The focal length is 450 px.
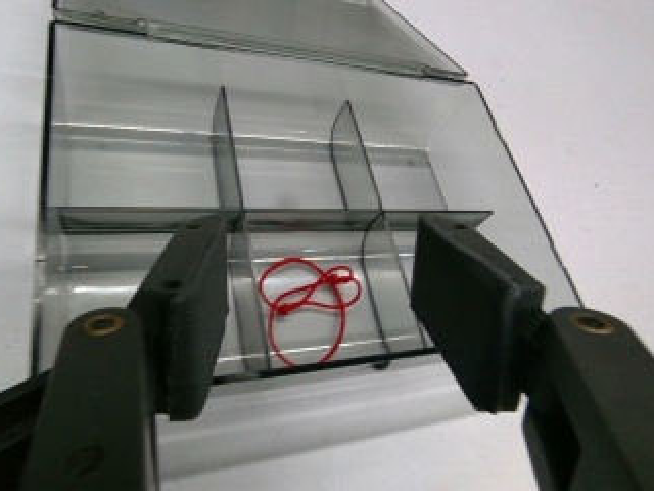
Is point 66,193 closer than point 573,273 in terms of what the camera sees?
Yes

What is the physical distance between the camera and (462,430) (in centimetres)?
18.4

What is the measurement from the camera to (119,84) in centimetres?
18.5

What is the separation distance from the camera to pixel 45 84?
5.04 inches

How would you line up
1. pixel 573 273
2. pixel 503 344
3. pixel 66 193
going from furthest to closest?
pixel 573 273 → pixel 66 193 → pixel 503 344

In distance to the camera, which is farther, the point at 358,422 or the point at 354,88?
the point at 354,88

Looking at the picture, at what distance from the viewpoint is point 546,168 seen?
0.947ft

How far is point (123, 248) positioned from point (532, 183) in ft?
0.768

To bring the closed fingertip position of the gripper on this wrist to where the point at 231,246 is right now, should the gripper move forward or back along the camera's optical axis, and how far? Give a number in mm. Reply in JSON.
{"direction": "forward", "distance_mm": 57}

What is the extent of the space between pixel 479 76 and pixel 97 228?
265mm

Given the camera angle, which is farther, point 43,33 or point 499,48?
point 499,48

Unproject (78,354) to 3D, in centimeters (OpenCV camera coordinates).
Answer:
(-3.7, 1.6, 6.3)

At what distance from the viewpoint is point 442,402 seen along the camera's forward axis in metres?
0.186

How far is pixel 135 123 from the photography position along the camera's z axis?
18.5cm

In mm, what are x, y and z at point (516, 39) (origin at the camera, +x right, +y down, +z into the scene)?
(145, -158, 352)

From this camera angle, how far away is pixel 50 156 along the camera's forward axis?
0.120m

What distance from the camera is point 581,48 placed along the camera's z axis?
390 millimetres

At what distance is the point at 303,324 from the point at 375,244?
4.7 cm

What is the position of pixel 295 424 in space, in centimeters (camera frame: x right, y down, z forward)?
(-1.2, 6.4, 15.8)

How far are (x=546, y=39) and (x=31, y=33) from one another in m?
0.367

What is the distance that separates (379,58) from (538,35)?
0.240 meters

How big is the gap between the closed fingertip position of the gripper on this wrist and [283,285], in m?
0.068

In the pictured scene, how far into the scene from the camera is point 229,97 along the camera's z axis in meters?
0.209

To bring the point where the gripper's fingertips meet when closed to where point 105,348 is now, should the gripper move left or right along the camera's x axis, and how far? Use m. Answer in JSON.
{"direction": "left", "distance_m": 0.034}

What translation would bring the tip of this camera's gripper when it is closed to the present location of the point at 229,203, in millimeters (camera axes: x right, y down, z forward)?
(-39, -24, 60)

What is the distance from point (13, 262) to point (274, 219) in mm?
94

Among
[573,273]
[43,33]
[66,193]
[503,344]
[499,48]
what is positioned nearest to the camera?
[503,344]
